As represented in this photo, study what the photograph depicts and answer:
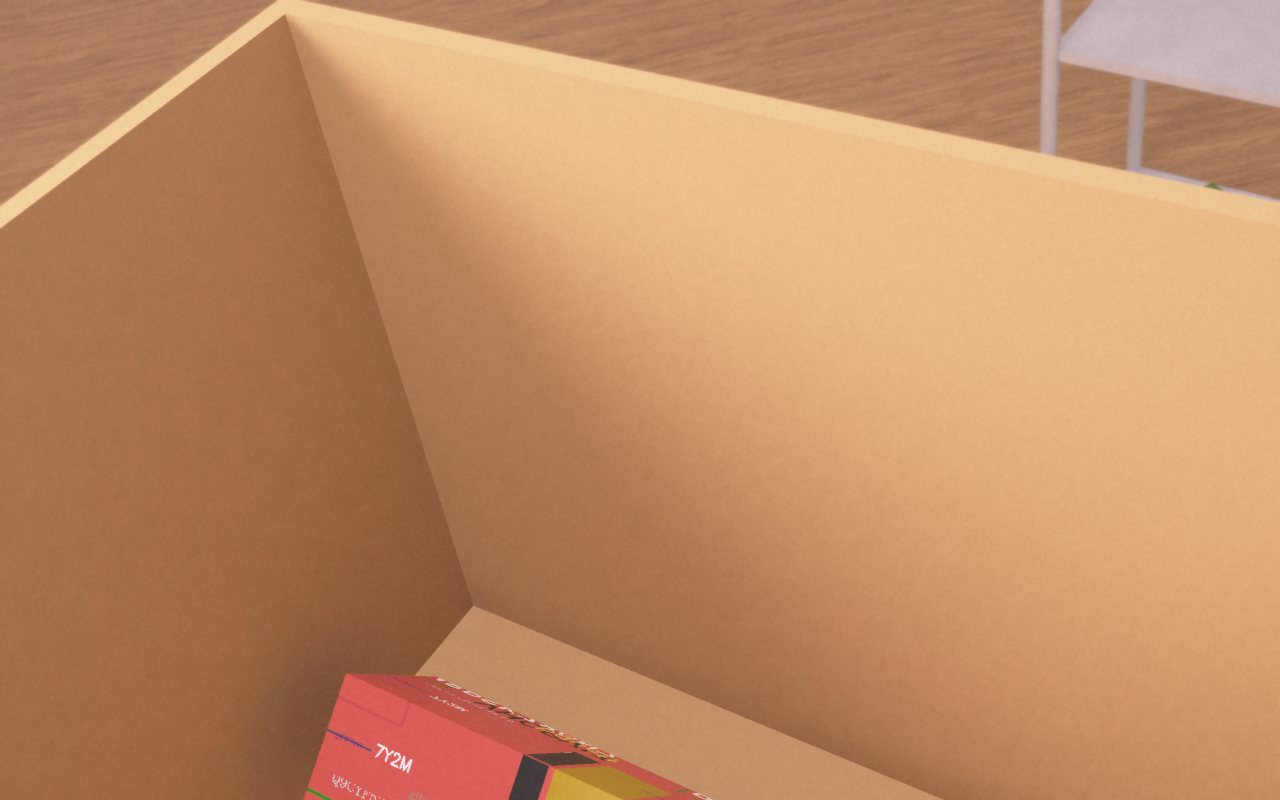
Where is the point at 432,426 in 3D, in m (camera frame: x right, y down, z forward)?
(-0.060, 0.008, 0.480)

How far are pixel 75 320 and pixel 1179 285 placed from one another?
0.23 meters

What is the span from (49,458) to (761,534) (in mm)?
174

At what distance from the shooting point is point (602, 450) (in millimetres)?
441

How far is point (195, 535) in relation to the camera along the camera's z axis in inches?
16.42

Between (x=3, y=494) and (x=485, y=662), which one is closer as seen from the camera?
(x=3, y=494)

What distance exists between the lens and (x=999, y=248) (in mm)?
322

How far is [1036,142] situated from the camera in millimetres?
2102

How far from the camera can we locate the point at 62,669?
1.282 ft

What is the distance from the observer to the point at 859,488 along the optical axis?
39.2 cm

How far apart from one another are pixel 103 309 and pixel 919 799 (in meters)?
0.26

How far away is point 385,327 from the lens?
45.9cm

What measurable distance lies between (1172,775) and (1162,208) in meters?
0.17

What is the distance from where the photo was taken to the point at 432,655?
1.723 ft

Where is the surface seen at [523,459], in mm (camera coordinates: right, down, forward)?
(-33, 17, 465)

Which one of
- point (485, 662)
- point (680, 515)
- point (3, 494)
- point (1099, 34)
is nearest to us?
point (3, 494)

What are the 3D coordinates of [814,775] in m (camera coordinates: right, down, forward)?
(0.050, 0.107, 0.472)

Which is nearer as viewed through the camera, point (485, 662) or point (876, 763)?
point (876, 763)

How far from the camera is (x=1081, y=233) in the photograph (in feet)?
1.01

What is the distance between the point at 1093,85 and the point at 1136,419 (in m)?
1.96

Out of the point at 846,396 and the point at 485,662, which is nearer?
the point at 846,396

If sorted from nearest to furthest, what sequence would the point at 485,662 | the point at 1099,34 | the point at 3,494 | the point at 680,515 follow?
the point at 3,494, the point at 680,515, the point at 485,662, the point at 1099,34

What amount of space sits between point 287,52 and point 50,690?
6.37 inches
